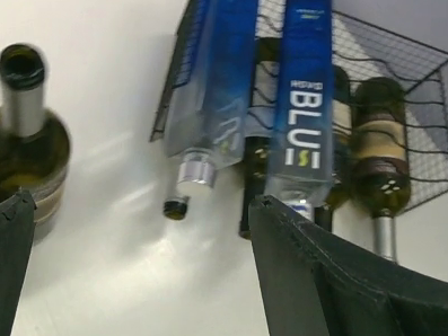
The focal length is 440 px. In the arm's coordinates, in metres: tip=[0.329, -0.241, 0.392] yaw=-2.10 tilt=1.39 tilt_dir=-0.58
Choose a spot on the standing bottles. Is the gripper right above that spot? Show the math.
Standing bottles: at (28, 152)
Spot straight below the gripper: (61, 335)
Error right in the image ~ -0.050 m
Error up in the image ~ 0.101 m
Image right, in the arm's axes = (cos(yaw), sin(yaw)) = (cos(-2.10), sin(-2.10)) = (-0.505, -0.863)
Image up, in the arm's axes = (-sin(yaw), cos(yaw)) = (0.863, -0.505)
Move = error right * image right + error up * image up = -0.050 * (-0.505, -0.863) + 0.101 * (0.863, -0.505) = (0.112, -0.008) m
New position = tip + move = (0.329, -0.241) + (0.112, -0.008) = (0.441, -0.249) m
Distance to move = sqrt(0.112**2 + (-0.008)**2) = 0.112 m
Lined up (within 0.02 m)? 0.112 >= 0.02, so no
